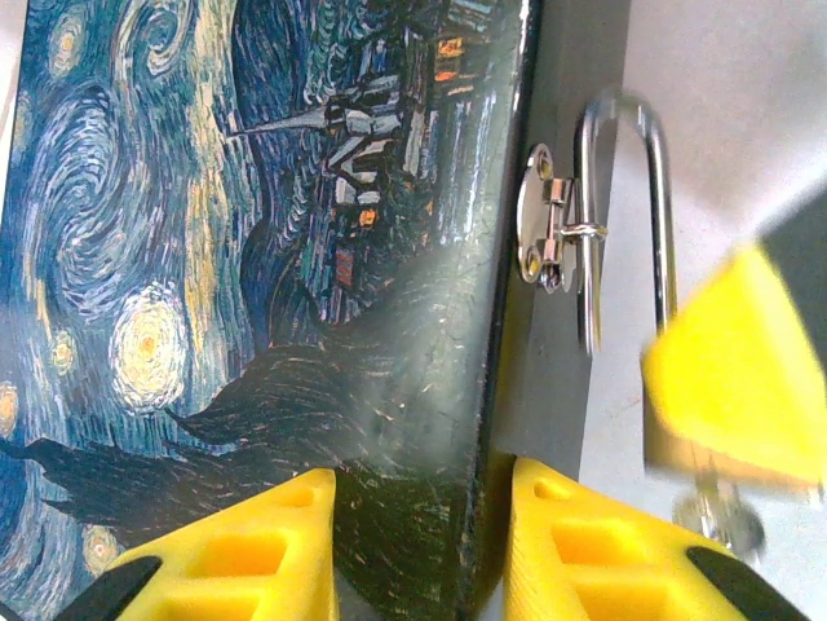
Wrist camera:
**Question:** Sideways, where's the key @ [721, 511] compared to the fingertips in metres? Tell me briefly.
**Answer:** Laterally, the key @ [721, 511] lies away from the gripper tips by 0.076 m right.

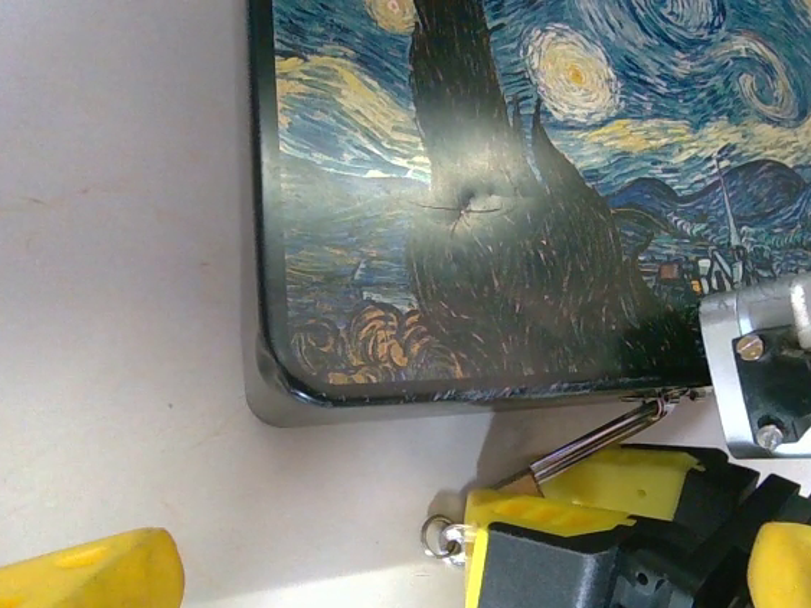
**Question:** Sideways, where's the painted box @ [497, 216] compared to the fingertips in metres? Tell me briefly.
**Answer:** Laterally, the painted box @ [497, 216] lies away from the gripper tips by 0.009 m right.

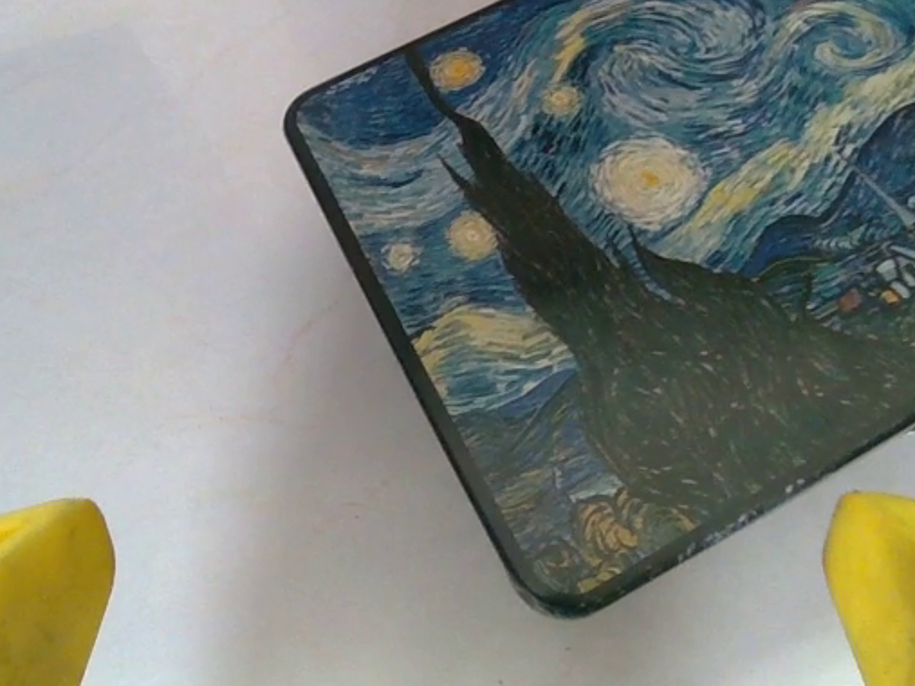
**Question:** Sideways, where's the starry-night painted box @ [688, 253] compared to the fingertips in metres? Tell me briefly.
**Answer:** Laterally, the starry-night painted box @ [688, 253] lies away from the gripper tips by 0.062 m right.

